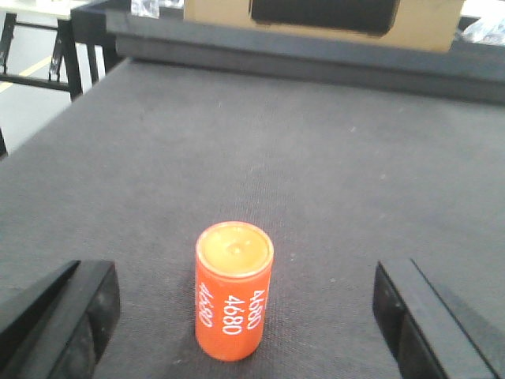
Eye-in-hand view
In the real world, the longest dimension of the orange-red cylinder at (233, 291) is about 0.09 m.
In camera coordinates, the orange-red cylinder at (233, 291) has a depth of 0.21 m.
The orange-red cylinder at (233, 291) measures 0.04 m across.
